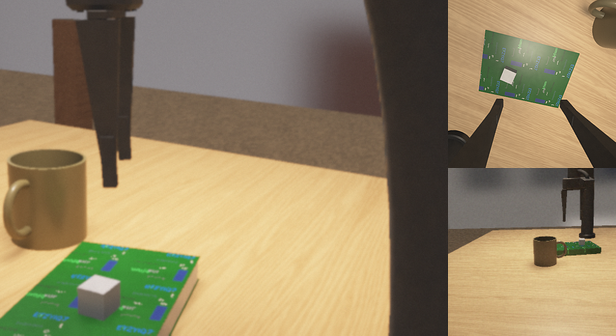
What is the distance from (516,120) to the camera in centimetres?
31.5

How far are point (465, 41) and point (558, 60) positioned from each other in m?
0.194

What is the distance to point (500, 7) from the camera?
0.226m

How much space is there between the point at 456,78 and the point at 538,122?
0.231 meters

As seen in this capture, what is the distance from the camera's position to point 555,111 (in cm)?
31.2

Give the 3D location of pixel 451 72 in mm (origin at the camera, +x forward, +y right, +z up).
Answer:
(260, -181, 26)

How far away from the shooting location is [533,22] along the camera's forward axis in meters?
0.238

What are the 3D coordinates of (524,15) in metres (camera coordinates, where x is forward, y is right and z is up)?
(0.233, -0.014, 0.131)

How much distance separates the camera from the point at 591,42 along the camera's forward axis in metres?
0.259

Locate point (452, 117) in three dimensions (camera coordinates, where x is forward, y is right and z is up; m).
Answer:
(0.300, -0.210, -0.088)

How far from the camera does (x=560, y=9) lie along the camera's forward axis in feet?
0.770

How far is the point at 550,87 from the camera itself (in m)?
0.261

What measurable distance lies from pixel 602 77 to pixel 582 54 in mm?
75

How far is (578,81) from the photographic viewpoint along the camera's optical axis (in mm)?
287

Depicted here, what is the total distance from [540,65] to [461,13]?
181 millimetres

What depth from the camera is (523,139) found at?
1.108 ft
